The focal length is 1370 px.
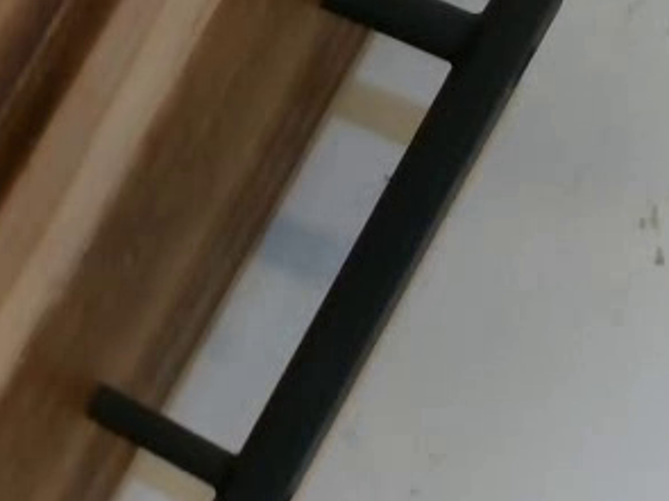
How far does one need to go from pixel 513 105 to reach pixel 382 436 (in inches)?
4.27

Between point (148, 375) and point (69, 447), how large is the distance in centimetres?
3.6

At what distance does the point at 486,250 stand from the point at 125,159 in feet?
0.46

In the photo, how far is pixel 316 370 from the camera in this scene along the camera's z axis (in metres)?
0.33

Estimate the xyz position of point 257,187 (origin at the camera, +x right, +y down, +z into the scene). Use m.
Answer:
(-0.022, -0.018, 0.389)

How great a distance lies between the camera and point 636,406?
15.37 inches

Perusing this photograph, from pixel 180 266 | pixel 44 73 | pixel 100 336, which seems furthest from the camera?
pixel 180 266

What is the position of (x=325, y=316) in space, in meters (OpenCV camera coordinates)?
(-0.002, 0.016, 0.335)

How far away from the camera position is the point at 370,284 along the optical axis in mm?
336

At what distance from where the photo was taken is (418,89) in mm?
430

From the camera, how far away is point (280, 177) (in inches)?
15.96

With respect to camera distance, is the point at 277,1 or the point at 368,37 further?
the point at 368,37

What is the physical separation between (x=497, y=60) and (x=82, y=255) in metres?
0.12

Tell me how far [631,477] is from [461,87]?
12.1cm

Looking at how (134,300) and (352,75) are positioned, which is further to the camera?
(352,75)

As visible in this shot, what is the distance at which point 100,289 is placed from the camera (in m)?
0.32

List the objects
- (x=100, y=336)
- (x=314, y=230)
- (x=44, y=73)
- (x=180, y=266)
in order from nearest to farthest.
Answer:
(x=44, y=73), (x=100, y=336), (x=180, y=266), (x=314, y=230)

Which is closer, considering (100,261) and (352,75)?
(100,261)

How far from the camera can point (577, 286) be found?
1.323ft

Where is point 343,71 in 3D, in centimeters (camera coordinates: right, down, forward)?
(0.3, -5.3, 41.2)

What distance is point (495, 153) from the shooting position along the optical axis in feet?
1.38

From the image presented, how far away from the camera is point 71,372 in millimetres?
323
